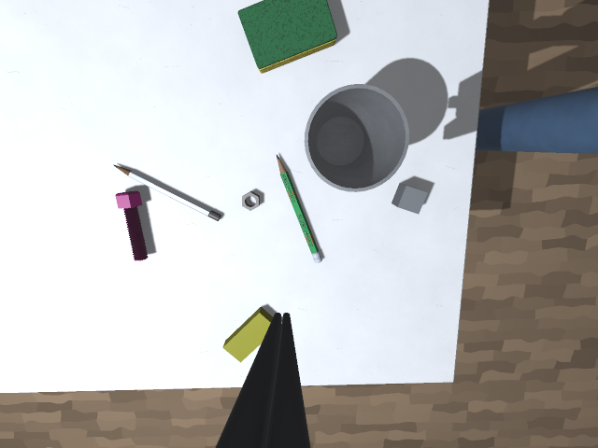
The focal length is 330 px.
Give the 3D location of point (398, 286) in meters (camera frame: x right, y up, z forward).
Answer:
(0.126, -0.079, 0.415)

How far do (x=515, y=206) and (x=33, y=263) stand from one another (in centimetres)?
132.7

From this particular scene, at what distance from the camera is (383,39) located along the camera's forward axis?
34.9cm

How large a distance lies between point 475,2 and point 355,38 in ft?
0.419

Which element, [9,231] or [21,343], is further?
[21,343]

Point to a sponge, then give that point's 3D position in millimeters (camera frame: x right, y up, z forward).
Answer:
(287, 30), at (-11, 191, 322)

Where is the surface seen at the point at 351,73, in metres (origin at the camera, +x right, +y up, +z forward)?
(0.058, 0.164, 0.357)

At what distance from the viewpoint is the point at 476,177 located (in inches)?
44.51

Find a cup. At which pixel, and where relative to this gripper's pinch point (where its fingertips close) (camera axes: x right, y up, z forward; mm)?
(356,137), offset (72, 141, 225)

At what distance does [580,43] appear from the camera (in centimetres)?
103.2

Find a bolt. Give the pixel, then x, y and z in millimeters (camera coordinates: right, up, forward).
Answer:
(133,222), at (-191, 2, 379)

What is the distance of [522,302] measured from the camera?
1240 millimetres

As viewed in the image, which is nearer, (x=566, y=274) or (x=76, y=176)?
(x=76, y=176)

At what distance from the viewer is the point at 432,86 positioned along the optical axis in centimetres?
36.0

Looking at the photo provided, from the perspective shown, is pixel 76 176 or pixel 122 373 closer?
pixel 76 176

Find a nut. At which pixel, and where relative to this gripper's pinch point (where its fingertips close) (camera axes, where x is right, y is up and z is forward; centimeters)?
(248,205), offset (-5.3, 6.6, 24.0)

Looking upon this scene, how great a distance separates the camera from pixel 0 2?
1.122ft

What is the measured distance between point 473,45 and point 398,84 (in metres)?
0.086

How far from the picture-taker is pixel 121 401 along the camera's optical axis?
1.347 metres

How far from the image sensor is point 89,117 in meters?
0.368

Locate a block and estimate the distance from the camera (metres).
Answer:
[249,335], 0.414 metres

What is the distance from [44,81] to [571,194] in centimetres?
145.9

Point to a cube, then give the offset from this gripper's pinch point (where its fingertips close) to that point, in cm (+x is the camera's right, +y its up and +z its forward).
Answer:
[409,198], offset (13.0, 7.3, 21.9)
